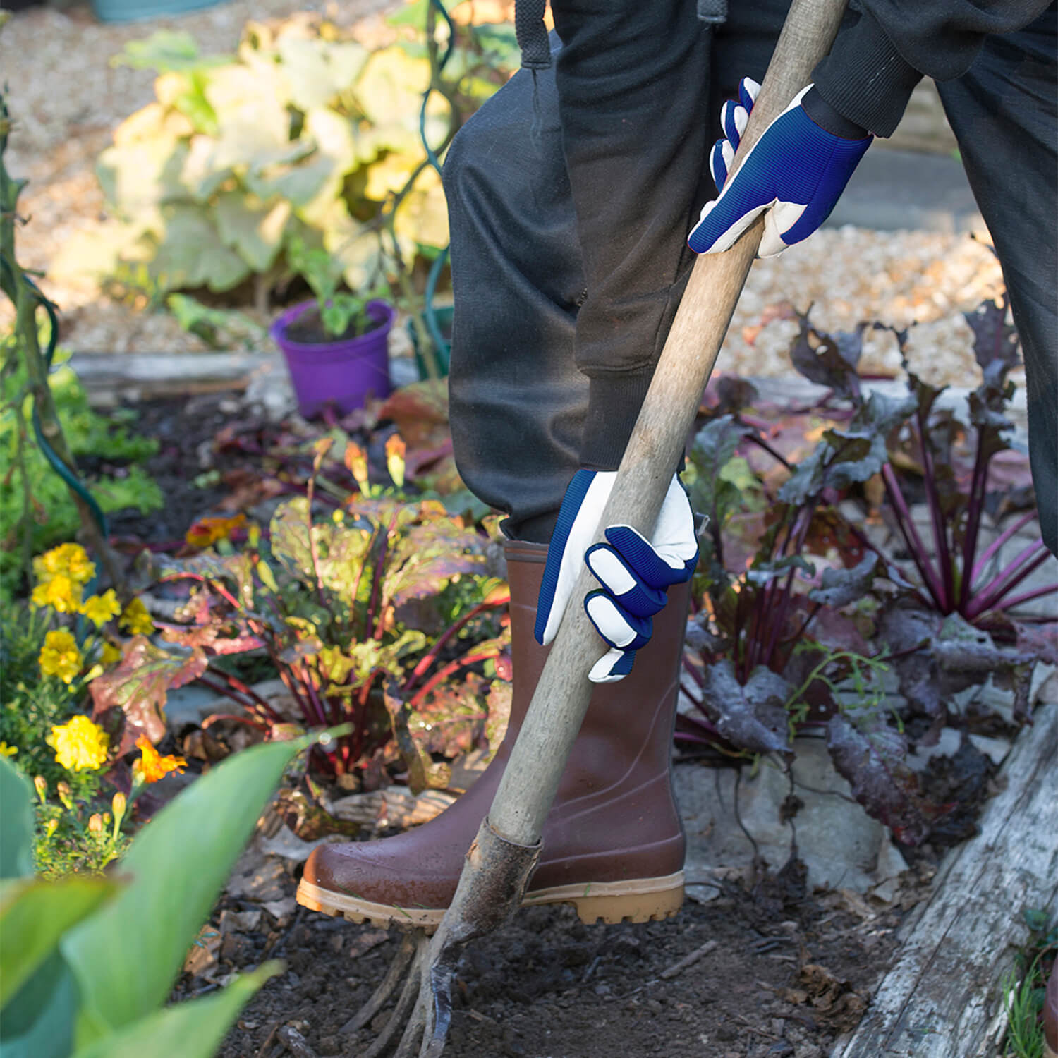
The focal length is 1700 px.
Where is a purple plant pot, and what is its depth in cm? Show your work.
Position in the image: (338, 362)
Edges: (288, 368), (388, 357)
Size in the image = sqrt((388 - 288)**2 + (368 - 357)**2) = 101 px
Physical size ~ 13.4 cm
Distance = focal length * physical size / size in the image = 1700 * 13.4 / 101 = 225.5 cm
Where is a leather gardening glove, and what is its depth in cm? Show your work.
Position in the image: (613, 569)
Edges: (588, 677), (616, 472)
Size in the image = sqrt((616 - 588)**2 + (677 - 472)**2) = 207 px
Physical size ~ 15.4 cm
Distance = focal length * physical size / size in the image = 1700 * 15.4 / 207 = 126.5 cm
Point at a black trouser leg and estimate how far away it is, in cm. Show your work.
Position in the image: (514, 306)
Edges: (511, 80), (520, 537)
Size in the image = sqrt((520 - 511)**2 + (537 - 80)**2) = 457 px
Physical size ~ 37.2 cm
Distance = focal length * physical size / size in the image = 1700 * 37.2 / 457 = 138.4 cm
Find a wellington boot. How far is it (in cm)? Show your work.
Position in the image: (586, 808)
Edges: (351, 920), (675, 704)
Size in the image = sqrt((675 - 351)**2 + (920 - 704)**2) = 389 px
Physical size ~ 31.5 cm
Distance = focal length * physical size / size in the image = 1700 * 31.5 / 389 = 137.7 cm
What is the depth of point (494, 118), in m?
1.375
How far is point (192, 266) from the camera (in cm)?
280.0
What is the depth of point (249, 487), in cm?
208.5
